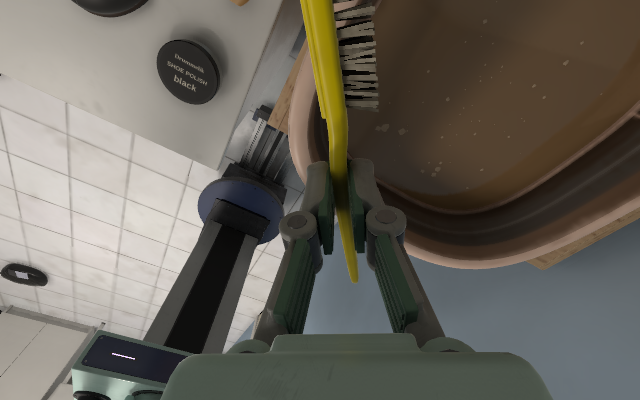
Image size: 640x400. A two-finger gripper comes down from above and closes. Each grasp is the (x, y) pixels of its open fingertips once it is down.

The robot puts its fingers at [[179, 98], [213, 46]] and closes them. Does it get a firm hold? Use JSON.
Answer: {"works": true}

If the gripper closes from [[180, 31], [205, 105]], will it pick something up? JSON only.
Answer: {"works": true}

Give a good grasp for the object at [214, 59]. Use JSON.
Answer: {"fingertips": [[168, 33], [215, 103]]}

